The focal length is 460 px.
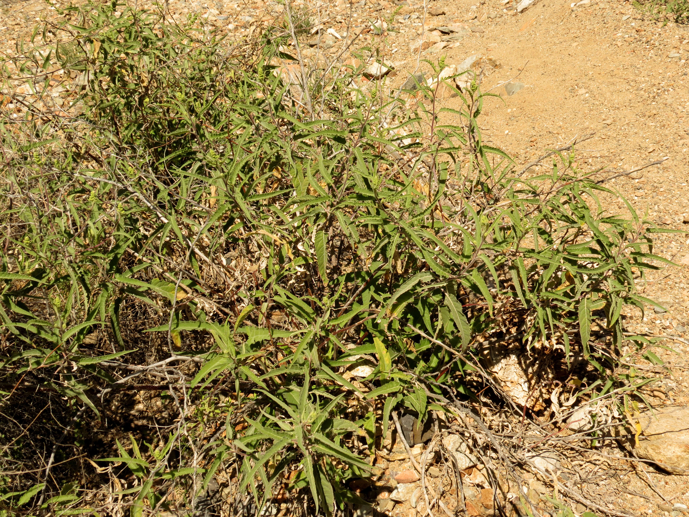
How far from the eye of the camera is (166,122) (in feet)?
8.90

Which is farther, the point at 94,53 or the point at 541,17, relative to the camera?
the point at 541,17

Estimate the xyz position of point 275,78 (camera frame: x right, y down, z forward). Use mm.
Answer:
(-363, -942, 2432)

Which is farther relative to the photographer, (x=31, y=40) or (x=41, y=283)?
(x=31, y=40)

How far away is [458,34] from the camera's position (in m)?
5.40

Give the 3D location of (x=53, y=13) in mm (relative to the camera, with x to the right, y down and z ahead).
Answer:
(-3453, -2902, 5500)

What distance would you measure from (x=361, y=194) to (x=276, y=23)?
1838 mm

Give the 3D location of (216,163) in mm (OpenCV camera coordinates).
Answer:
(-533, -393, 1933)

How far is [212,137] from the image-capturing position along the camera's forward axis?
214cm

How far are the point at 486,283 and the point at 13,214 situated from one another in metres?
2.48

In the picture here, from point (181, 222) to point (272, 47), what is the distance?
111 centimetres

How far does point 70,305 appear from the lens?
167 cm

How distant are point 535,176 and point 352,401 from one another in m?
1.44

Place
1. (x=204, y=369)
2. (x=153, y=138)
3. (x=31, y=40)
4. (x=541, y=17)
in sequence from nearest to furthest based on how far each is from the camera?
(x=204, y=369) < (x=31, y=40) < (x=153, y=138) < (x=541, y=17)

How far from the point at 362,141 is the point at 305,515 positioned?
5.37 ft

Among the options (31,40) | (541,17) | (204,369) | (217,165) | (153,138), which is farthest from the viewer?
(541,17)

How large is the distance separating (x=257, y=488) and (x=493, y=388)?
3.81 ft

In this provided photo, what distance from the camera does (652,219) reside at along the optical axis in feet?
9.23

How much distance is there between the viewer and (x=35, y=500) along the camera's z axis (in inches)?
76.5

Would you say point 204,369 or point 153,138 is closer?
point 204,369

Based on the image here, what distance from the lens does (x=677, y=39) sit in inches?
160

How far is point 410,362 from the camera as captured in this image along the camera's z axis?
2174mm

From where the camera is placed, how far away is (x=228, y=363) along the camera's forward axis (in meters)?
1.70
